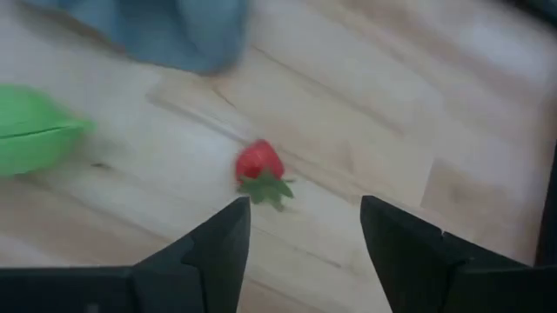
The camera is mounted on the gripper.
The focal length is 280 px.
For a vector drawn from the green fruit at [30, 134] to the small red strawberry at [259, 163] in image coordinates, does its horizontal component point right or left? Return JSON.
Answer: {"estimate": "right"}
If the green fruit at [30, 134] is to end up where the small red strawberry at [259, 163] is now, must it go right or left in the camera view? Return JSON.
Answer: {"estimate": "right"}
